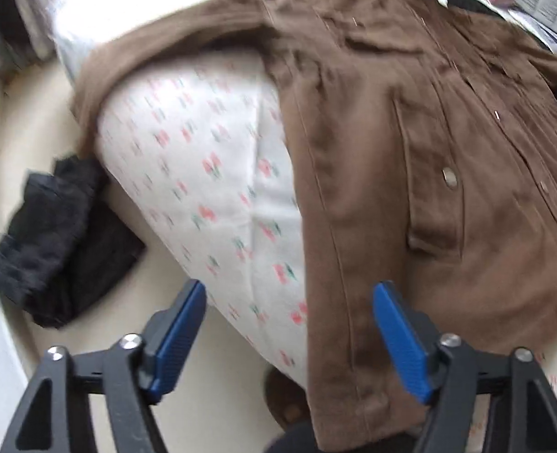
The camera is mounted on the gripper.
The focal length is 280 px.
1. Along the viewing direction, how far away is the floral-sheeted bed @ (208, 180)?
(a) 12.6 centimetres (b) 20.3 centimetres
(b) 20.3 centimetres
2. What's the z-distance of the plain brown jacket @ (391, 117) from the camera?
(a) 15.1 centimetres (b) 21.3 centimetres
(b) 21.3 centimetres
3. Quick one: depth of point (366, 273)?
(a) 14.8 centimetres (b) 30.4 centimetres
(a) 14.8 centimetres
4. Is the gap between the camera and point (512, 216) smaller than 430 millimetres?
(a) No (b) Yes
(b) Yes
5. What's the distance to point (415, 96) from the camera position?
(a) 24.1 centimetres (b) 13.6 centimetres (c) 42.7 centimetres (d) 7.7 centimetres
(a) 24.1 centimetres
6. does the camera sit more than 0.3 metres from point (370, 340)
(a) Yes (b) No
(b) No
